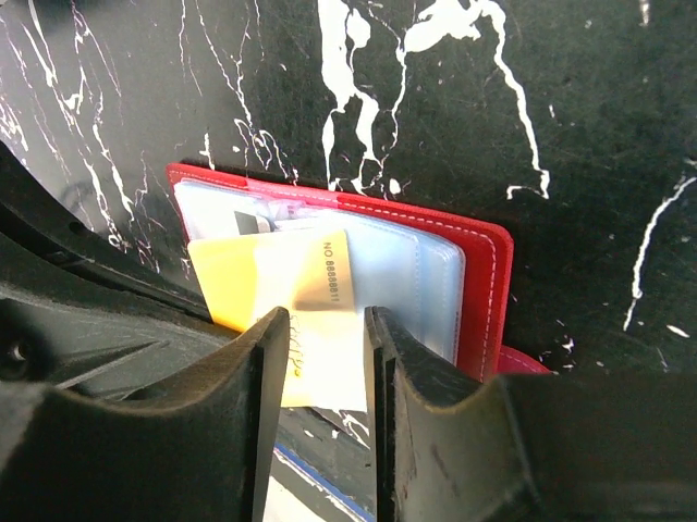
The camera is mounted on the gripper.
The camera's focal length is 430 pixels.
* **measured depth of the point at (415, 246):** 12.1 cm
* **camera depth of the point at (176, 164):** 19.6 cm
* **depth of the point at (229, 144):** 16.7 cm
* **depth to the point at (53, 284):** 13.5 cm
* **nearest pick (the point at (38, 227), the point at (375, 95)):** the point at (375, 95)
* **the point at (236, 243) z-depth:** 14.3 cm
